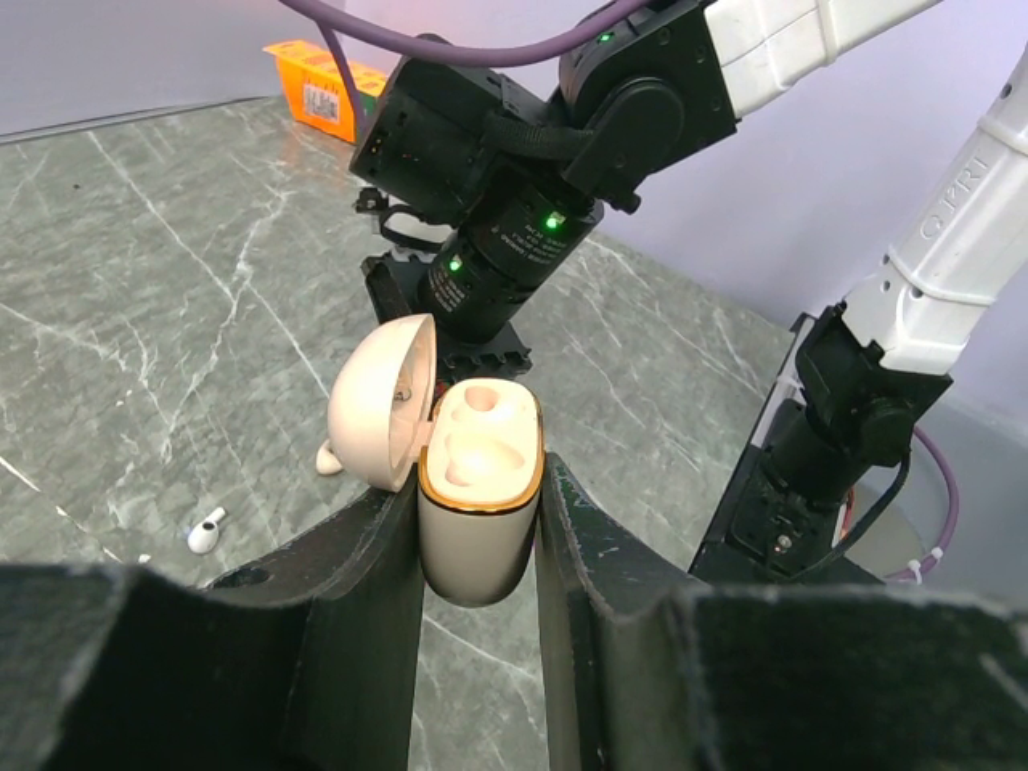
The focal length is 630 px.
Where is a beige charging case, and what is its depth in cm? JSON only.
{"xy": [479, 453], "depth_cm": 11.9}
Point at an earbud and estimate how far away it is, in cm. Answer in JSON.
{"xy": [204, 537], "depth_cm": 34.3}
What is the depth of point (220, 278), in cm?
51.7
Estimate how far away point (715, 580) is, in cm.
41.4
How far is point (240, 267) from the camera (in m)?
0.534
